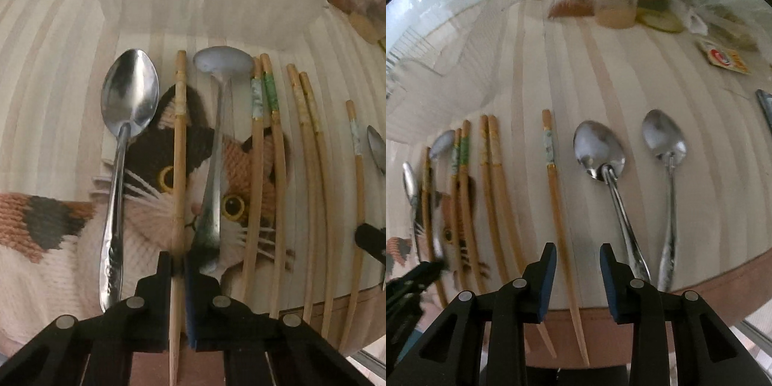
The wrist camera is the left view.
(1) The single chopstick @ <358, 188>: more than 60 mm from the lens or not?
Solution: yep
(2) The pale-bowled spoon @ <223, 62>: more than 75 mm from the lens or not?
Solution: yep
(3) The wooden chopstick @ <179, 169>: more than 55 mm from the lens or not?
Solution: yep
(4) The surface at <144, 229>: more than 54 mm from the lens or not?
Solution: yep
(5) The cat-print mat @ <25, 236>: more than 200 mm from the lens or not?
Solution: nope
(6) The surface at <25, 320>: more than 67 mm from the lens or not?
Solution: yep
